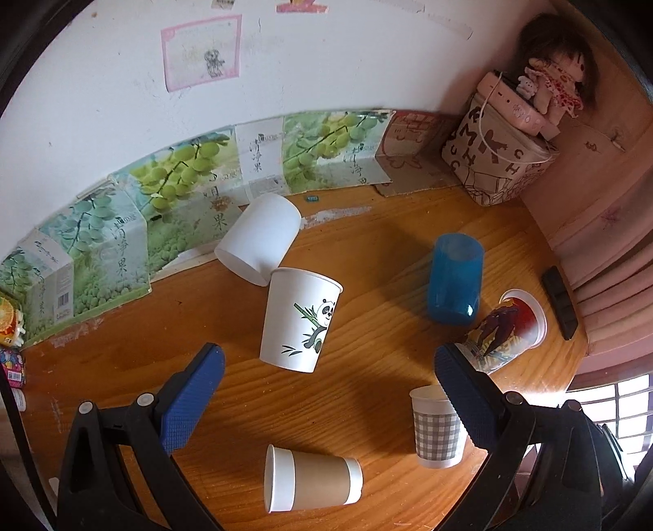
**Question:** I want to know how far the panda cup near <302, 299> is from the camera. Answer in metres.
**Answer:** Approx. 0.207 m

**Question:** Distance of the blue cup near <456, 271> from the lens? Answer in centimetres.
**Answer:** Approx. 25.8 cm

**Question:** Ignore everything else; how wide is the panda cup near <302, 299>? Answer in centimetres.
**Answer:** Approx. 5.6 cm

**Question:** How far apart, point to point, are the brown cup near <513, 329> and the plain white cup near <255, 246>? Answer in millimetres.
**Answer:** Approx. 293 mm

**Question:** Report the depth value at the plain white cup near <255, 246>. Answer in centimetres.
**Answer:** Approx. 23.2 cm

